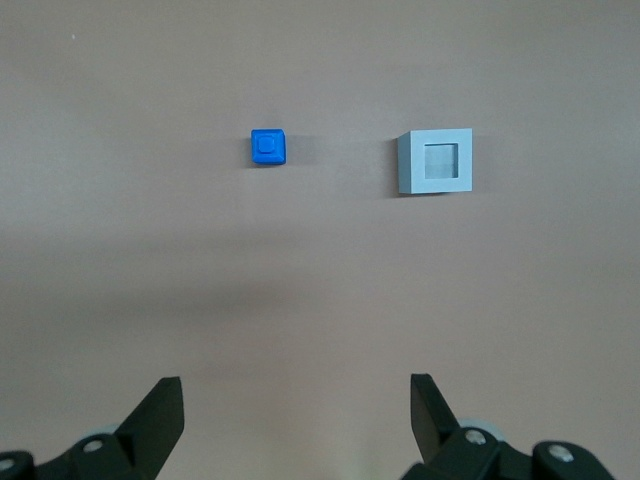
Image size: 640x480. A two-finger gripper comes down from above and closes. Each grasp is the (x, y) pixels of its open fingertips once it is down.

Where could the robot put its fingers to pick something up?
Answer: [[247, 147], [291, 147]]

